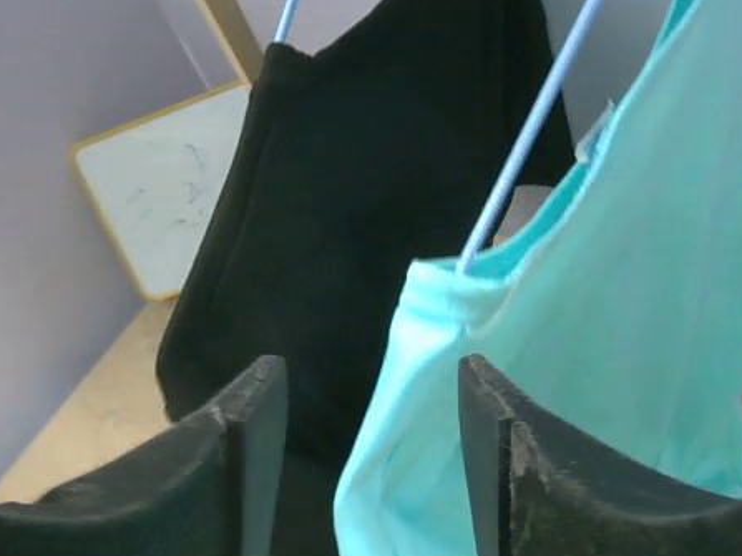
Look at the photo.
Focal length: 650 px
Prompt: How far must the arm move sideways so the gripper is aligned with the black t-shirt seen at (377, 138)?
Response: Right: 0.2 cm

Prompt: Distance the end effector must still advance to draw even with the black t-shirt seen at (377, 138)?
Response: 18.4 cm

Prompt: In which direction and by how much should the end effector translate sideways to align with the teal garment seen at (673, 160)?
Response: Right: 13.3 cm

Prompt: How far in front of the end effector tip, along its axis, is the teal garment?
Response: 14.7 cm

